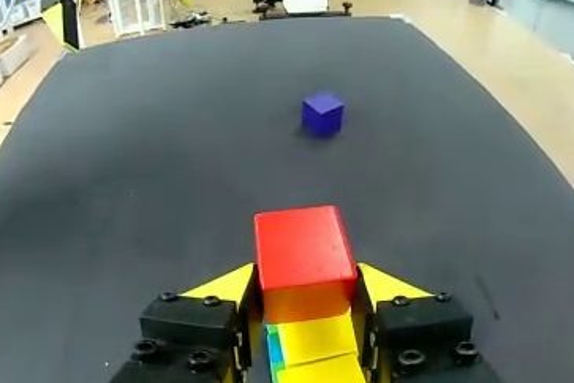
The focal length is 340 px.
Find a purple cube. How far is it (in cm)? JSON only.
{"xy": [320, 109], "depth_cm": 32.2}
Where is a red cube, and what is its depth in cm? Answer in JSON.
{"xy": [302, 249], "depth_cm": 9.9}
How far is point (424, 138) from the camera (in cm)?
34.5
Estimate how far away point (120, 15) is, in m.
2.289
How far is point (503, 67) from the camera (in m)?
2.294
